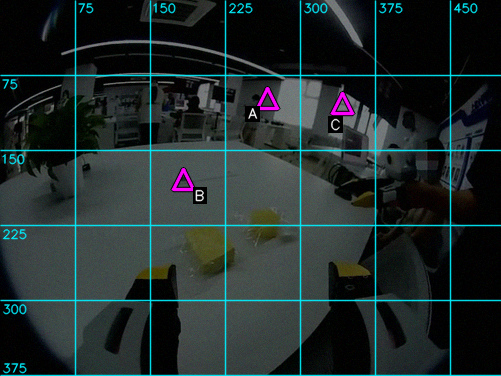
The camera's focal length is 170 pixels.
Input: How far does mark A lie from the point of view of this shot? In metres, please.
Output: Maybe 5.62 meters.
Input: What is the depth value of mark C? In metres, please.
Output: About 3.98 meters.
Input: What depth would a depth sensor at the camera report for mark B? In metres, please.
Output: The camera is 0.58 meters from mark B.
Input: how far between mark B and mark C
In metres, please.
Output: Somewhere around 5.14 meters.
